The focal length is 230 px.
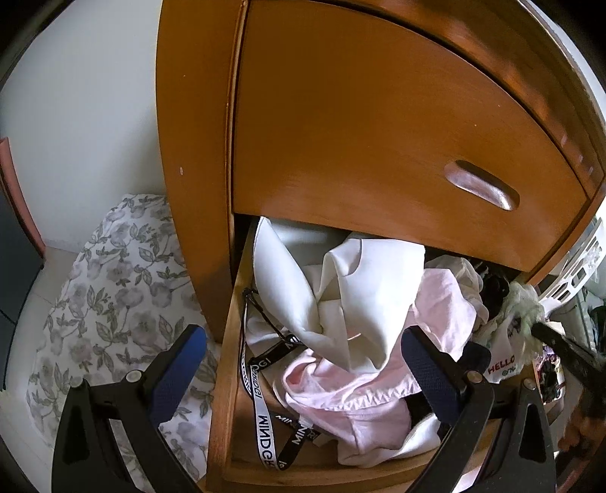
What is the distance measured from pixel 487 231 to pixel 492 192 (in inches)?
1.79

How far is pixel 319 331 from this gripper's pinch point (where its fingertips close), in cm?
2.1

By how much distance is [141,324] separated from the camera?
33.8cm

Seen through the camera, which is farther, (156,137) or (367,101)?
(156,137)

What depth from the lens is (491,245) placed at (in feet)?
0.579

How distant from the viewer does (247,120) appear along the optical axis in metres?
0.112

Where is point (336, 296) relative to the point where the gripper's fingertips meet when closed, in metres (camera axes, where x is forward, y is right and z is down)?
(0.030, 0.024, -0.010)

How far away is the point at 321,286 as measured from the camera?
0.164 meters

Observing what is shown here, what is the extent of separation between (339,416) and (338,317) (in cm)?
8.0

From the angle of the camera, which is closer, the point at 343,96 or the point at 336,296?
the point at 343,96

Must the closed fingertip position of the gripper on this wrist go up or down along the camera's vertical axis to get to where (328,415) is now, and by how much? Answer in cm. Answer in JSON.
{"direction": "down", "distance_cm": 8.1}

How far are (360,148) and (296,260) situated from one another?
95mm

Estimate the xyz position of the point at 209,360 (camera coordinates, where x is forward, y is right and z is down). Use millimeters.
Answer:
(331, -150, 162)

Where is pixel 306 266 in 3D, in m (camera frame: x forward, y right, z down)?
(0.178, 0.003, 0.005)

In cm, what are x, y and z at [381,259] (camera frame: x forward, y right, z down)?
(16.0, 5.7, -0.1)

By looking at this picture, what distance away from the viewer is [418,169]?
0.428 feet

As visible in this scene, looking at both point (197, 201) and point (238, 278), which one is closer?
point (197, 201)

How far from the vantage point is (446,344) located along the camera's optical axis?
134mm

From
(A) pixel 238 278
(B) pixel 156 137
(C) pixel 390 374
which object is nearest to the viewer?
(C) pixel 390 374

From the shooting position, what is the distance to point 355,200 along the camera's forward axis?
0.154 meters

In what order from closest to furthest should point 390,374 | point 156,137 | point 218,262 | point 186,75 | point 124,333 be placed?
point 186,75, point 390,374, point 218,262, point 124,333, point 156,137

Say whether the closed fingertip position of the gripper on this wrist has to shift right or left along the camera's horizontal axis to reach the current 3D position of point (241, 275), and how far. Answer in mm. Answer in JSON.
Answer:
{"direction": "left", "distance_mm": 45}

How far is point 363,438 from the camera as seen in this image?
12.8 cm

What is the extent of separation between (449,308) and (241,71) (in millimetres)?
206

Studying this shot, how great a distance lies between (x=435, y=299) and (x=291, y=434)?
15.3cm

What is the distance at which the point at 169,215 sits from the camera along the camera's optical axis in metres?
0.515

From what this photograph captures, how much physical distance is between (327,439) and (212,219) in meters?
0.200
